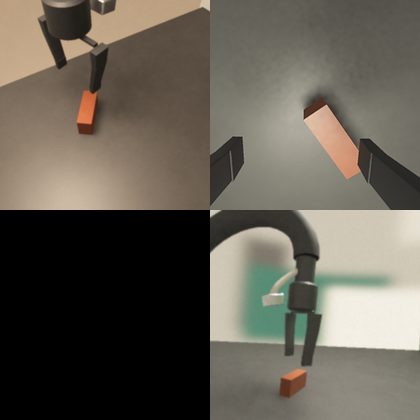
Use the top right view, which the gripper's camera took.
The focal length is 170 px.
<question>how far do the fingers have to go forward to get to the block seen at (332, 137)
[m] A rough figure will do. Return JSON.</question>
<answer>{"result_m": 0.05}</answer>
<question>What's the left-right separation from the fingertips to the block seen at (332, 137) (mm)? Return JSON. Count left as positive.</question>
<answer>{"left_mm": -33}</answer>
